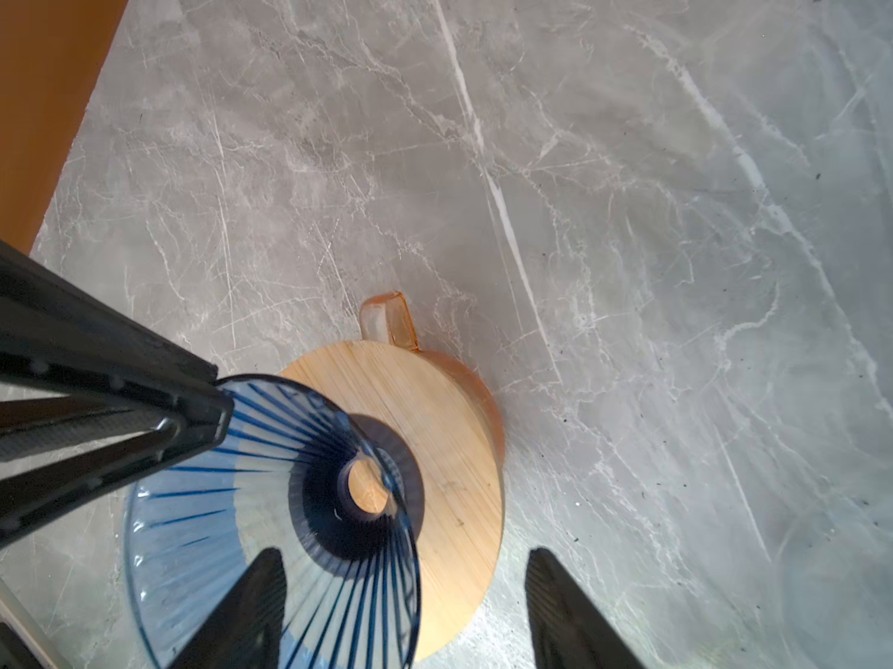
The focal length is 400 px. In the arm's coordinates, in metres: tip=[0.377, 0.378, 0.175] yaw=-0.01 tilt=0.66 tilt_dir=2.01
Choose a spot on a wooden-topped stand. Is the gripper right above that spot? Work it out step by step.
Wooden-topped stand: pixel (415, 389)
Where the gripper would land: (457, 504)
Gap right in the image ≈ -0.015 m
Gap up in the image ≈ 0.040 m
Image right, in the arm's axes = (cos(yaw), sin(yaw)) = (cos(-0.01), sin(-0.01)) = (1.000, -0.010)
Image up, in the arm's axes = (-sin(yaw), cos(yaw)) = (0.010, 1.000)
Move = gap right × image right + gap up × image up = -0.015 × (1.000, -0.010) + 0.040 × (0.010, 1.000) = (-0.015, 0.040) m
Goal = tip + move = (0.377, 0.378) + (-0.015, 0.040) = (0.362, 0.418) m
Length of the move = √((-0.015)² + 0.040²) = 0.043 m
Lined up (within 0.02 m)? 0.043 ≥ 0.02, so no
